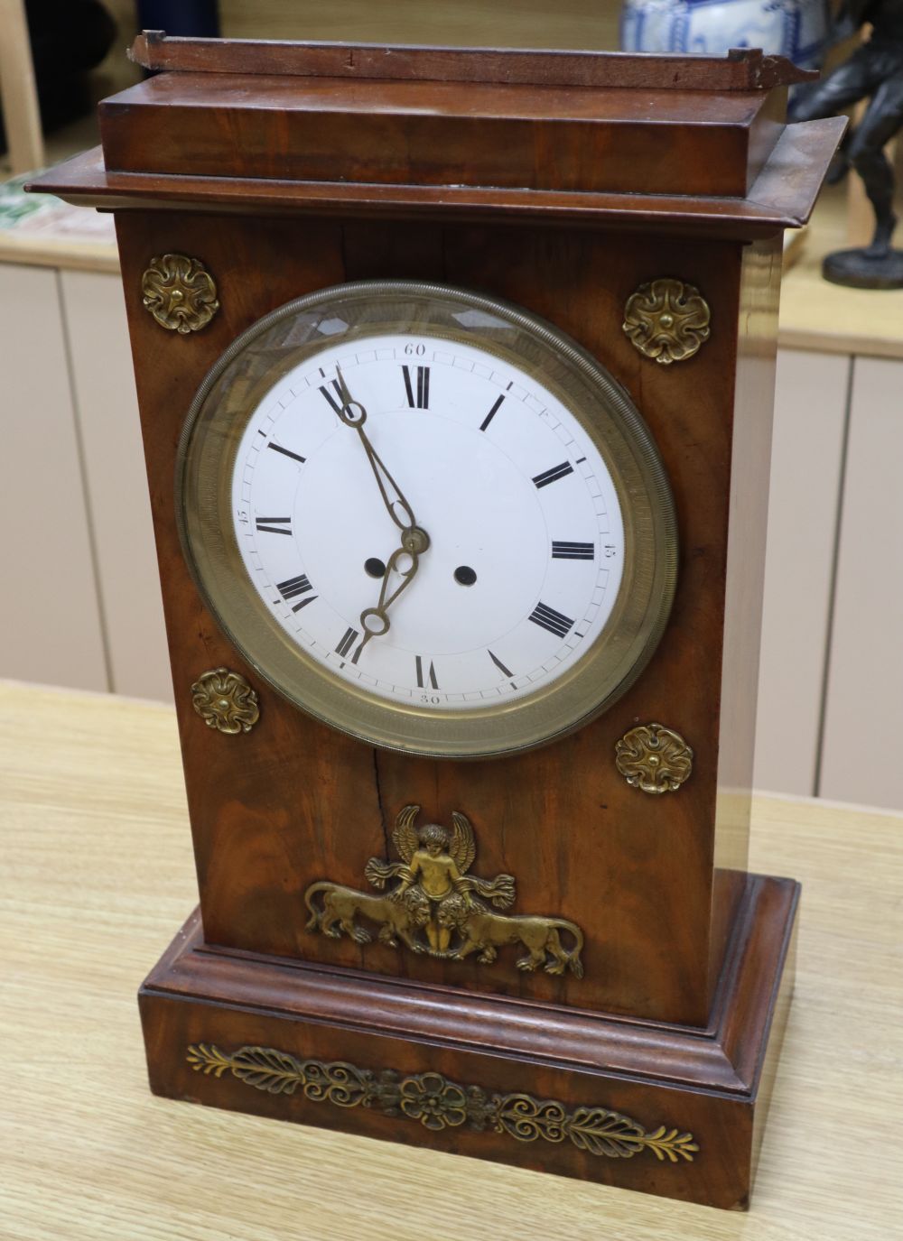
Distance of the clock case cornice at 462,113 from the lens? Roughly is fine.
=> about 97 cm
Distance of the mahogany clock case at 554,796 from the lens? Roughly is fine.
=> about 109 cm
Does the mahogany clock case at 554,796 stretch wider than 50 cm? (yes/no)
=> no
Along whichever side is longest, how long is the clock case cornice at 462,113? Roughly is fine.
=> about 32 cm
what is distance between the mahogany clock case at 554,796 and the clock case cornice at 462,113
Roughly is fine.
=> about 31 cm
